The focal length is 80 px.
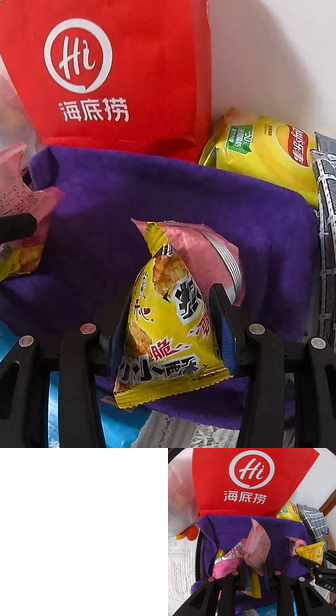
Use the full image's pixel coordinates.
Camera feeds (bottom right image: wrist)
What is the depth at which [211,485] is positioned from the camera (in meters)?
0.120

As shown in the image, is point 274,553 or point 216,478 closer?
point 216,478

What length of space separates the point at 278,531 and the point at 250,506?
0.120 metres

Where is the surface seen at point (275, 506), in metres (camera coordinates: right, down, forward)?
(0.061, -0.070, 0.196)

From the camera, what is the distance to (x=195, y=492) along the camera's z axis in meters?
0.120

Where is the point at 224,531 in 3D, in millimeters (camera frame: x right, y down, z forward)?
(-72, -1, 195)

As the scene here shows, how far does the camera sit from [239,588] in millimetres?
64

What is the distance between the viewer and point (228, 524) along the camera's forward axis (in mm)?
200

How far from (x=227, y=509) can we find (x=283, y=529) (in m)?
0.180

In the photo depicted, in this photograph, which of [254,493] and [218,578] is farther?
[254,493]

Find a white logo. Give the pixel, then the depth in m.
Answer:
(244, 480), 0.128 m

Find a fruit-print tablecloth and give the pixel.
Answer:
(173, 564)

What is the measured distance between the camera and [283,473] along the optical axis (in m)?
0.117

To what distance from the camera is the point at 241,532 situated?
0.681ft

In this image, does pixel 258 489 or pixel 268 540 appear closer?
pixel 268 540

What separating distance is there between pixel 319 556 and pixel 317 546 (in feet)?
0.080

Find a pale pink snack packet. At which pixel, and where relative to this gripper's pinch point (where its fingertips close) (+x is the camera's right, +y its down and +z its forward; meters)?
[258, 546], offset (0.002, -0.026, -0.032)

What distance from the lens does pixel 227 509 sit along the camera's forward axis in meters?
0.183

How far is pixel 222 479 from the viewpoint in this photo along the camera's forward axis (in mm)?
117

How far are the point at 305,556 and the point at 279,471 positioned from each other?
184 millimetres
